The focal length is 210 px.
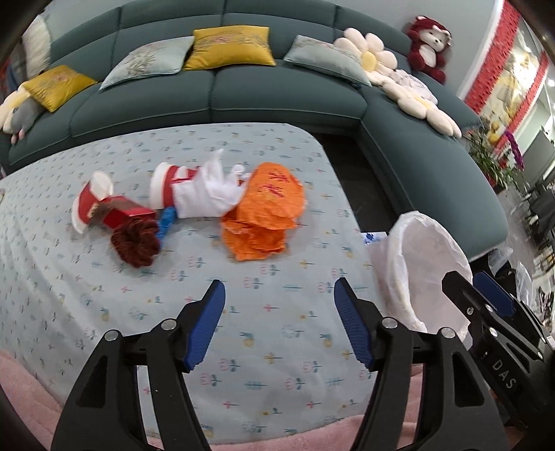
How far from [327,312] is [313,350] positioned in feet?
0.174

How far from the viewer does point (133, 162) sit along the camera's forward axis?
341mm

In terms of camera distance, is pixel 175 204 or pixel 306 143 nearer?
pixel 175 204

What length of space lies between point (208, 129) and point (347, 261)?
39.0 cm

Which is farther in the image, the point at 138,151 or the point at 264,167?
the point at 138,151

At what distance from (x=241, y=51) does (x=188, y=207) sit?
0.885m

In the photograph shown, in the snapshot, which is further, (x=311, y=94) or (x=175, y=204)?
(x=311, y=94)

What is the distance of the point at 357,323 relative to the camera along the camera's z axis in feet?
0.273

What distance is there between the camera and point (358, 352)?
7.6 centimetres

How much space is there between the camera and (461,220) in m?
0.495

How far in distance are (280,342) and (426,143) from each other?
86.3cm

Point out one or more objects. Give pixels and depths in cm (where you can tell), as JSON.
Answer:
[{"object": "dark red frilly ball", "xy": [137, 241], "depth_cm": 23.6}, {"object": "crumpled orange bag", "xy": [267, 205], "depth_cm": 26.5}, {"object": "red-striped cup", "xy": [167, 184], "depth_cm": 27.7}, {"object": "pink fuzzy sleeve", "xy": [28, 382]}]

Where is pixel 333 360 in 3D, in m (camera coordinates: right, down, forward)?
(0.068, 0.167, 0.220)

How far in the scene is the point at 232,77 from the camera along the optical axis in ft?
2.362

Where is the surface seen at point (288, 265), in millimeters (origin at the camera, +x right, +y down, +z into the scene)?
(14, 53, 283)

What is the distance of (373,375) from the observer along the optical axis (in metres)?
0.212

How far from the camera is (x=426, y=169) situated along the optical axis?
1.936 feet

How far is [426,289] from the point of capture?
0.410 m
